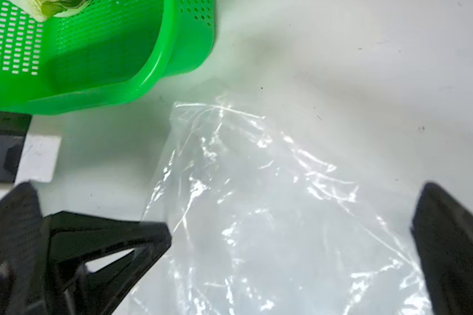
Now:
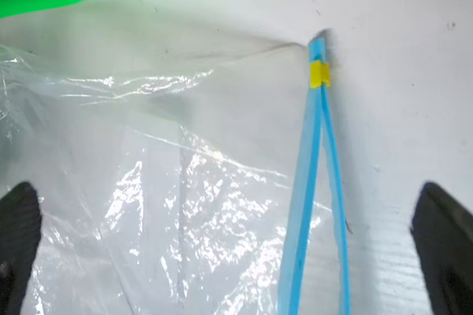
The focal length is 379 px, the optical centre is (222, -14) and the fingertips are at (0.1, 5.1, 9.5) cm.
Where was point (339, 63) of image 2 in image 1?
[340, 158]
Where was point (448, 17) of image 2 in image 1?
[418, 122]
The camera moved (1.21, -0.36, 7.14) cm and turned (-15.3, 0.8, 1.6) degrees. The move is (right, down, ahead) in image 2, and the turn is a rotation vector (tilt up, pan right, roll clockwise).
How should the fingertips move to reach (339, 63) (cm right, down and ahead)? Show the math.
Match in image 1: (340, 158)
Lens distortion: small, but non-square pixels can throw off triangulation
Estimated depth ≈ 22.7 cm
Right of the camera ≈ 7.0 cm
Down from the camera ≈ 4.3 cm
From the fingertips = (right, down, depth) − fingertips = (7.0, 4.3, 22.7) − (0.1, 5.1, 9.5) = (6.9, -0.8, 13.2) cm
If I closed now, would that point be between the fingertips? no
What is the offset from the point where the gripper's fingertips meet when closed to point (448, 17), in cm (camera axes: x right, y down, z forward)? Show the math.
Match in image 1: (418, 122)
Lens distortion: small
With the camera's turn undone = (418, 122) rotated by (15.3, -0.8, -1.6) degrees = (403, 10)
Shift in x = 403 − 448 = -45 px
Pixels from centre = 403 − 222 = 181 px
Depth = (focal length × move right − pixels from centre × move ahead) / shift = (379 × 1.21 − 181 × 7.14) / (-45) = (458.59 − 1292.34) / (-45) = -833.75 / (-45) = 18.5 cm
Right of the camera = (x − centre x) × depth / focal length = (448 − 222) × 18.5 / 379 = 11.0 cm
Down from the camera = (y − centre y) × depth / focal length = (17 − (-14)) × 18.5 / 379 = 1.5 cm
From the fingertips = (right, down, depth) − fingertips = (11.0, 1.5, 18.5) − (0.1, 5.1, 9.5) = (10.9, -3.6, 9.0) cm
If I closed now, would that point be between the fingertips? no
